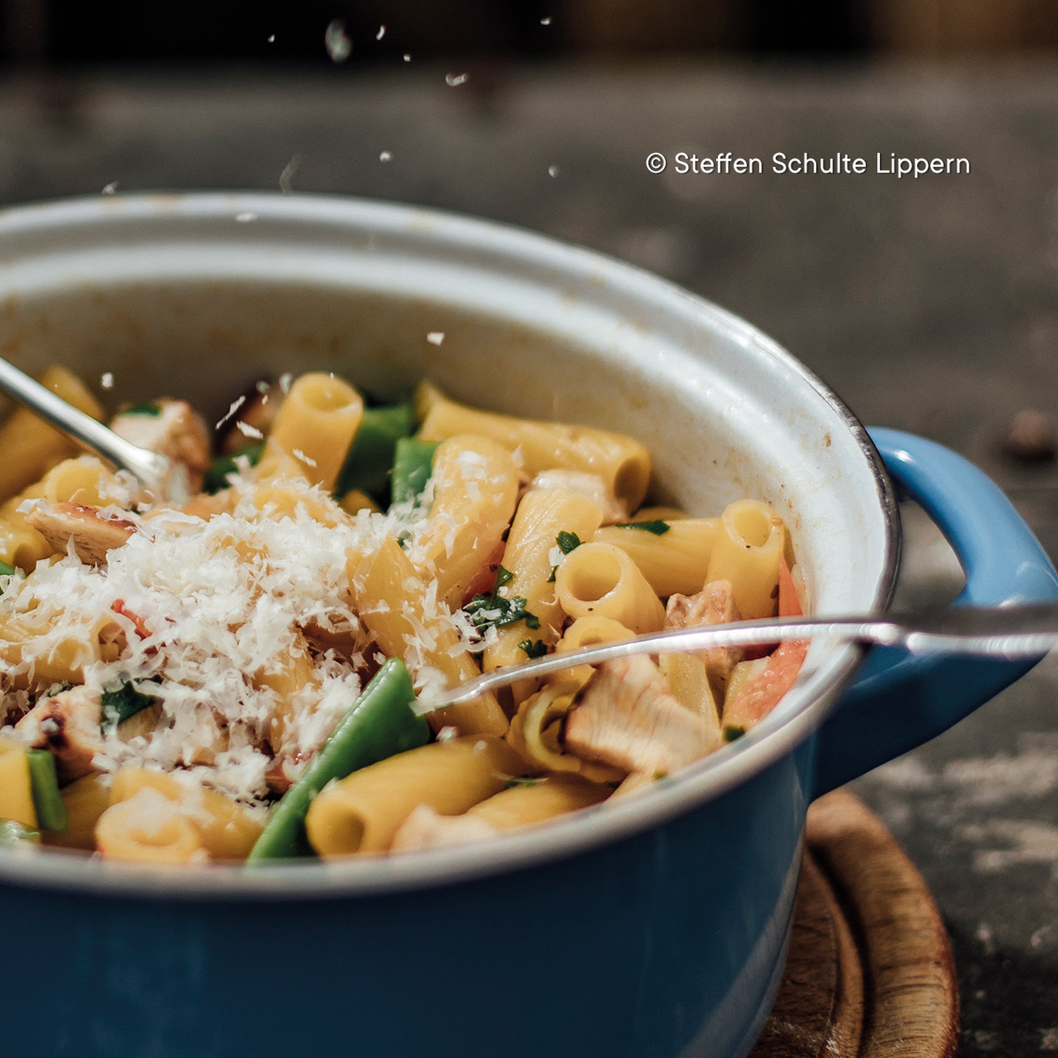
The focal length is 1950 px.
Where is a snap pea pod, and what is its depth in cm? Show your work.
Location: (346, 757)
Edge pixels: (250, 863), (412, 679)
Apparent size = sqrt((412 - 250)**2 + (863 - 679)**2) = 245 px
True size ~ 3.3 cm
Distance = focal length * true size / apparent size = 1950 * 3.3 / 245 = 26.3 cm
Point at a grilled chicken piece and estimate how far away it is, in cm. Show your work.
Location: (636, 720)
Edge pixels: (574, 700), (715, 747)
Apparent size = sqrt((715 - 574)**2 + (747 - 700)**2) = 149 px
True size ~ 2.0 cm
Distance = focal length * true size / apparent size = 1950 * 2.0 / 149 = 26.2 cm
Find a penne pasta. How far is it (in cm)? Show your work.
Location: (544, 443)
Edge pixels: (414, 401), (649, 475)
Apparent size = sqrt((649 - 414)**2 + (475 - 401)**2) = 246 px
True size ~ 4.1 cm
Distance = focal length * true size / apparent size = 1950 * 4.1 / 246 = 32.5 cm
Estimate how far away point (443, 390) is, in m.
0.346
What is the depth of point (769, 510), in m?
0.292
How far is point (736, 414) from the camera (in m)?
0.302
